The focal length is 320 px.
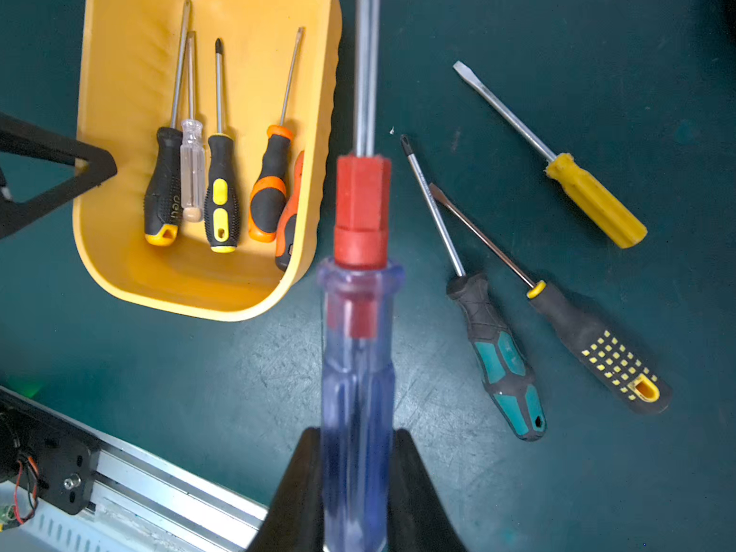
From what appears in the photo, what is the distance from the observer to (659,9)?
8.82 inches

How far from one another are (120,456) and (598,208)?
42.7 centimetres

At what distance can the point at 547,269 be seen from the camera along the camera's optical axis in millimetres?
237

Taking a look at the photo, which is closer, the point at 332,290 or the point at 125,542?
the point at 332,290

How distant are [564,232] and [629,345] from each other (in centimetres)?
8.3

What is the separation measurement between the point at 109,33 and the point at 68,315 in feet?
0.762

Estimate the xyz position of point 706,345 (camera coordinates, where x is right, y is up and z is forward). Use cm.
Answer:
(22.1, -4.3, 23.1)

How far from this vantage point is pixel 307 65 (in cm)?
24.5

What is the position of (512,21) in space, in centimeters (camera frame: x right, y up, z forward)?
(10.1, 16.8, 23.3)

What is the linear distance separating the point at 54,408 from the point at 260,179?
0.295 m

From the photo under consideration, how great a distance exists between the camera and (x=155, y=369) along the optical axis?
27.1 centimetres

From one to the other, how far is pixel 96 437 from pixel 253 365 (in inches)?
6.94

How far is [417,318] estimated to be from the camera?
247 millimetres

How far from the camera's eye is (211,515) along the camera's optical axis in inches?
10.52

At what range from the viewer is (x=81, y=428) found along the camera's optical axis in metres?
0.282

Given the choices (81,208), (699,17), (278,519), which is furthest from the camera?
(699,17)

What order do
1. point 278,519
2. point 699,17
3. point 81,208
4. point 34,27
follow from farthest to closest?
point 34,27, point 699,17, point 81,208, point 278,519

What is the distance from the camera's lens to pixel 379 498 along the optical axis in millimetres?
77

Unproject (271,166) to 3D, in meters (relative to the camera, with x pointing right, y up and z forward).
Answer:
(-0.073, 0.076, 0.231)

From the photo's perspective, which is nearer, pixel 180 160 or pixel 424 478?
pixel 424 478

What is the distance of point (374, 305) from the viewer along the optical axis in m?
0.070

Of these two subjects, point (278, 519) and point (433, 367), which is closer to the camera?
point (278, 519)

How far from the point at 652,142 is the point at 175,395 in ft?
1.329
